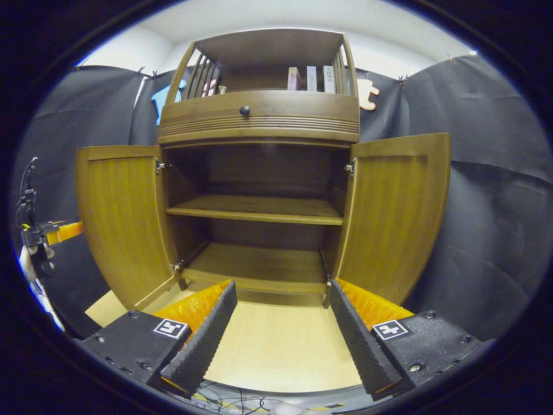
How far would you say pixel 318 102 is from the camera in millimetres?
384

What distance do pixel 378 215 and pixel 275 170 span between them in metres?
0.548

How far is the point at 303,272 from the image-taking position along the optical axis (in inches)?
26.57

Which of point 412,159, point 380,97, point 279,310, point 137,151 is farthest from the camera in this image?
point 380,97

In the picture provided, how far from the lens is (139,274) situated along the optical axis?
1.311 feet

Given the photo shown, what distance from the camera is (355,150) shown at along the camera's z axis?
398 mm

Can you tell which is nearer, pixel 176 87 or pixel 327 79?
pixel 176 87

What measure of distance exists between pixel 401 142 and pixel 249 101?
37.2cm

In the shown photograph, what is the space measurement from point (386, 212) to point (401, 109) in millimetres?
1137

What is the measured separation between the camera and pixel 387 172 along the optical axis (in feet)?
0.924

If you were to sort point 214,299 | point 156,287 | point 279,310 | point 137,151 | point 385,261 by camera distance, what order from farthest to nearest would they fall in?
point 279,310
point 156,287
point 137,151
point 385,261
point 214,299

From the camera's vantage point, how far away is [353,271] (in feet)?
1.319

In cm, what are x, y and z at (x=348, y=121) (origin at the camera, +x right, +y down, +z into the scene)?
(17.6, -24.6, 38.8)

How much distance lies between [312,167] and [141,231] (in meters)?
0.703

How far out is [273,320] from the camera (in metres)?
0.518

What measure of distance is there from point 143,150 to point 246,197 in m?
0.445

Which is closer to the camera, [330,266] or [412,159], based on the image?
[412,159]

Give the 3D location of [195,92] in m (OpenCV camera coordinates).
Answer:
(-0.330, -0.525, 0.547)

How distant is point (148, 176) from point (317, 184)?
653 mm

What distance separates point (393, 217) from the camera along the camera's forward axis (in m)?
0.268

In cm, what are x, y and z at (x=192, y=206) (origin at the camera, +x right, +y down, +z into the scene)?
(-27.7, -0.4, 56.3)

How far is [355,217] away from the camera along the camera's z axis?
423mm

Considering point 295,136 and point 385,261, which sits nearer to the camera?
point 385,261
